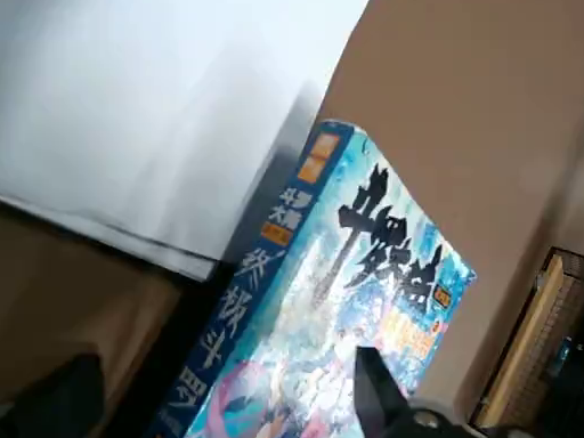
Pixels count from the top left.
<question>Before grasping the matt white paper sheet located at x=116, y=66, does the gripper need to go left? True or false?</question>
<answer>True</answer>
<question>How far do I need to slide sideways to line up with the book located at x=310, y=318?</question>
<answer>28 mm to the right</answer>
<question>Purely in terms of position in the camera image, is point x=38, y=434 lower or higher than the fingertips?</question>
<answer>Lower</answer>
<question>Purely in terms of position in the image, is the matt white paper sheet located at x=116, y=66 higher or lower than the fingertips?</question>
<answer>Higher</answer>
